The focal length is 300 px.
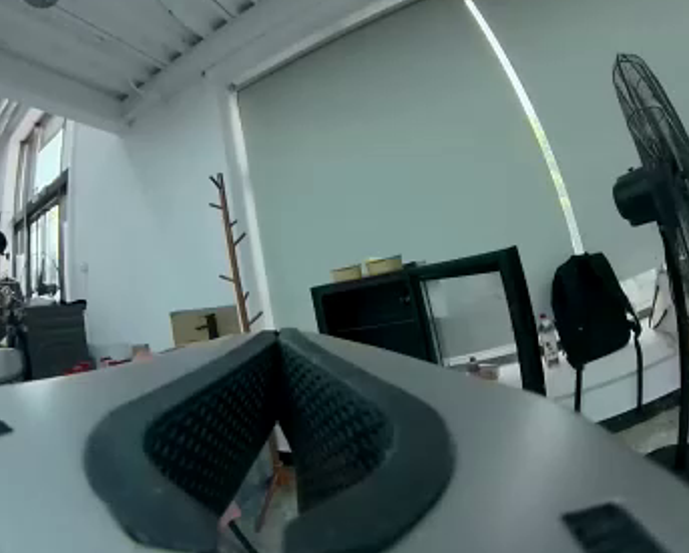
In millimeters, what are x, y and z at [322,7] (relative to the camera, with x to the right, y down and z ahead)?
(-68, -1611, 1374)

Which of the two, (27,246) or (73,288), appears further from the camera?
(27,246)

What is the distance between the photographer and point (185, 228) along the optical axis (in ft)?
6.097

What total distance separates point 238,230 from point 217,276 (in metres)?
0.321

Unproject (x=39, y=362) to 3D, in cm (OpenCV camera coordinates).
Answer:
(-209.3, 79.7, 157.6)

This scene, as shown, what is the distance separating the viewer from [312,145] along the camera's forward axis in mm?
1721

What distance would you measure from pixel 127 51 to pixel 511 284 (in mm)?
2617

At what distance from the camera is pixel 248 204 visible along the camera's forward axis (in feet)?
6.072

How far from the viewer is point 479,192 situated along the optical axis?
4.884 feet

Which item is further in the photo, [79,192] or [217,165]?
[79,192]

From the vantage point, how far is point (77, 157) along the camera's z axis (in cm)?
239.6

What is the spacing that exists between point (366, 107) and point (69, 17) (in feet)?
6.735

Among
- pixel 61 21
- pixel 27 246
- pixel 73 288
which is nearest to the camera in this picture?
pixel 61 21

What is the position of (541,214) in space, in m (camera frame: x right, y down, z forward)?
(0.988, -0.255, 1.415)

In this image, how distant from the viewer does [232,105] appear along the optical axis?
182.2 cm

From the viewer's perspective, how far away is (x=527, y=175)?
140.4cm

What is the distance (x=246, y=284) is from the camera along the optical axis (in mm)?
1736

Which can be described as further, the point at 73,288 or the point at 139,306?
the point at 73,288

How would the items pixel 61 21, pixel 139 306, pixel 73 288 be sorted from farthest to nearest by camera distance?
pixel 73 288
pixel 139 306
pixel 61 21

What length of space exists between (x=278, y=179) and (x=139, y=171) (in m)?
1.271

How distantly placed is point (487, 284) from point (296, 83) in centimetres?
173.9

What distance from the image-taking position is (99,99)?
1.742m

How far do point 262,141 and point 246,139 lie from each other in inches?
5.72
